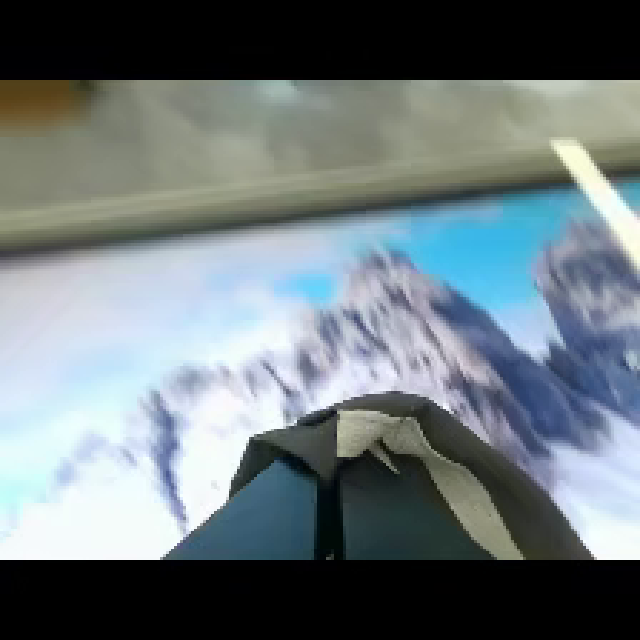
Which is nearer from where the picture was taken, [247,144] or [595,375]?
[595,375]

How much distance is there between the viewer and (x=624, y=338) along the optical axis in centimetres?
86.0

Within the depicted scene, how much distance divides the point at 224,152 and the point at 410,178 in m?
0.310

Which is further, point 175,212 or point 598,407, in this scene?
point 175,212

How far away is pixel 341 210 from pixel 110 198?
15.24 inches

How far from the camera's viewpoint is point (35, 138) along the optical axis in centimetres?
111.0

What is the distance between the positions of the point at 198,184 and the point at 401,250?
0.364m

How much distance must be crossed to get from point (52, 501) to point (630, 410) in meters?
0.664

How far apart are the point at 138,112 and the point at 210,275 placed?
1.019 feet

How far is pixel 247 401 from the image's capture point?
33.50 inches

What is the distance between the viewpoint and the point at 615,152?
1125 mm

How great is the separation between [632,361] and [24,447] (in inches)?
29.36

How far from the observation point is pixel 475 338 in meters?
0.889

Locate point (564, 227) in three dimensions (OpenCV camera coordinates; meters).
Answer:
(0.394, -0.155, 1.018)

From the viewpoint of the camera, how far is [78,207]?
44.80 inches

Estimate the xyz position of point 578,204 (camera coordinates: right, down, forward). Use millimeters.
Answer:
(428, -195, 1050)

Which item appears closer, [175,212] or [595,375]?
[595,375]

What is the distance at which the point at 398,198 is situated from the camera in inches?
43.79

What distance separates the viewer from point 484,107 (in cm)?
113.2

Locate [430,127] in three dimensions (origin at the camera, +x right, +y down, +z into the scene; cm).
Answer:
(21.8, -33.9, 113.7)

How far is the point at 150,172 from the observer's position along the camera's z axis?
1.138 metres
